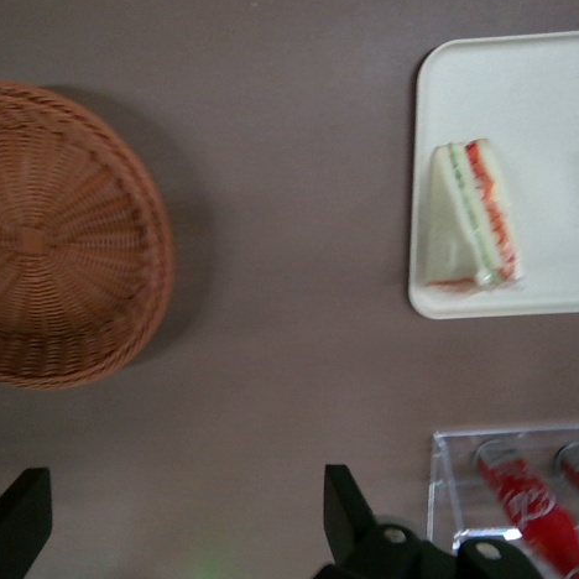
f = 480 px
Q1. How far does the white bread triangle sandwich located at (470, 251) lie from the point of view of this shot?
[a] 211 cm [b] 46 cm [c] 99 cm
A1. [b]

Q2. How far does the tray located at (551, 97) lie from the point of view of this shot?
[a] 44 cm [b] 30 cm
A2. [a]

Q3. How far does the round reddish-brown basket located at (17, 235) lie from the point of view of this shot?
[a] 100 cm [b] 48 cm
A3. [b]

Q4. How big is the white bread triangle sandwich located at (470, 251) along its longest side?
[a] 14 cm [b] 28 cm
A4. [a]

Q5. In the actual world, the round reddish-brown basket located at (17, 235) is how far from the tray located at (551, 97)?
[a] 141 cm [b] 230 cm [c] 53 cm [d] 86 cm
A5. [c]

